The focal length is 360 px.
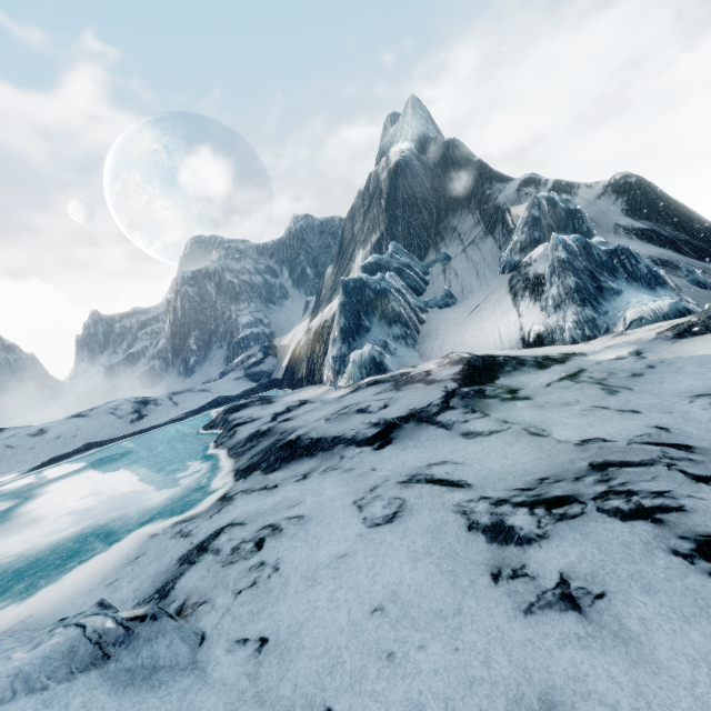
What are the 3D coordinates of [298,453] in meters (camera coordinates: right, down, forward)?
(-1.67, 2.87, 10.38)

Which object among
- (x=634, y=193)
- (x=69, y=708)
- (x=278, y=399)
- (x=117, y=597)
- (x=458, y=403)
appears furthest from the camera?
(x=634, y=193)

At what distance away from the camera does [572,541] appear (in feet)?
12.8

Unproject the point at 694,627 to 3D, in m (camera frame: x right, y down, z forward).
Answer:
(2.62, 2.09, 2.74)

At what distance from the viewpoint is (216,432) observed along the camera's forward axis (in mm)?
20000

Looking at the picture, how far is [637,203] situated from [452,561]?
3484 centimetres

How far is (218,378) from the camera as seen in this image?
48844 millimetres

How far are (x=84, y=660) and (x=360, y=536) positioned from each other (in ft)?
11.1

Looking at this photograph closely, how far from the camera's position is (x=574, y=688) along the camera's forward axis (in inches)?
102

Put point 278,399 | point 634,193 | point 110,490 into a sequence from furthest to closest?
point 634,193
point 278,399
point 110,490

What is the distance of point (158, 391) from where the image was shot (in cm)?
5769

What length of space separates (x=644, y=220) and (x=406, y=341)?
20987mm

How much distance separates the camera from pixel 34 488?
17.9m

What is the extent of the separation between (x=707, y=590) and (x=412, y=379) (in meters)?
10.7

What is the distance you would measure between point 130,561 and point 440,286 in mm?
30136

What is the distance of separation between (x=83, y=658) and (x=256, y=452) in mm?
8963

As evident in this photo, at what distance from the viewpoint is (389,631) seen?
3594 millimetres

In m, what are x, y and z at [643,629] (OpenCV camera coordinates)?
(2.30, 2.19, 2.84)

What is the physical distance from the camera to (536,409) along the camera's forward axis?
9039mm

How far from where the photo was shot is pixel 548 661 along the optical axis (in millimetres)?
2840

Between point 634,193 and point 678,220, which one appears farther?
point 634,193

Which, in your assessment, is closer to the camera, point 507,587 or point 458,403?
point 507,587

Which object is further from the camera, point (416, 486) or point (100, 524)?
point (100, 524)
